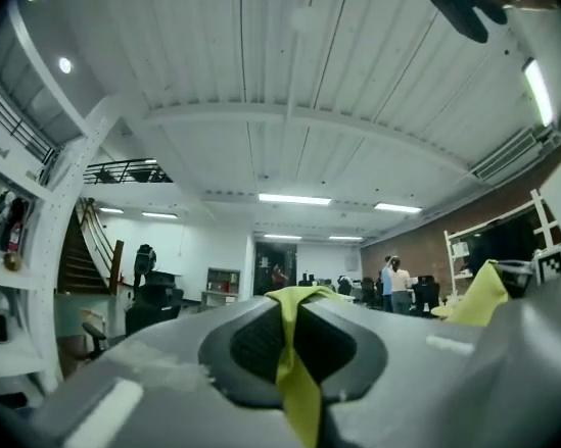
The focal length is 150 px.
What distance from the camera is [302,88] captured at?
1.136 meters

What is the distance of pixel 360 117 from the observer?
4.454 ft

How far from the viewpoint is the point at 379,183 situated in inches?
96.75

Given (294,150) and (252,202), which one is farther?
(252,202)

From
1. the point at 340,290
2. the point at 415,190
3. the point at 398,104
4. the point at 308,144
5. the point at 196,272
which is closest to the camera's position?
the point at 398,104

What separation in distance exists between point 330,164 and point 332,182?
0.477 meters

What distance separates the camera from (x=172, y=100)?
1.177 meters

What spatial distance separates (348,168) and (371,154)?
0.421 meters

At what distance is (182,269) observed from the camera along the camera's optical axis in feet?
10.839

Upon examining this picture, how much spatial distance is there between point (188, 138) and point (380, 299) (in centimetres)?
594.2

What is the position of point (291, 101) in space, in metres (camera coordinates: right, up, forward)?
(0.090, 1.022, 1.071)

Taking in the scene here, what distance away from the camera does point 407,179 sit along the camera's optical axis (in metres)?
2.216

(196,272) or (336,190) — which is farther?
(196,272)

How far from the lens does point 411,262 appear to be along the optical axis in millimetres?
3683

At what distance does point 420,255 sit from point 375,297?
72.96 inches

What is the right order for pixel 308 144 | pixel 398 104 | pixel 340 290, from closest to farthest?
pixel 398 104
pixel 308 144
pixel 340 290

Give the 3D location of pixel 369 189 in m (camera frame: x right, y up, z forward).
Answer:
(1.706, 0.660, 2.668)

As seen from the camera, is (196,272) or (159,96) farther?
(196,272)

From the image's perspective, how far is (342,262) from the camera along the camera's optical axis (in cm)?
462.7

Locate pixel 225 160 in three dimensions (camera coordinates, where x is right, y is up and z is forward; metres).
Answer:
(-0.837, 0.953, 2.154)

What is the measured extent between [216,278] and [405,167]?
4479 millimetres

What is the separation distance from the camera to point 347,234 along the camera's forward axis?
449.8 centimetres

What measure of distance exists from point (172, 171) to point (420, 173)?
4128 millimetres
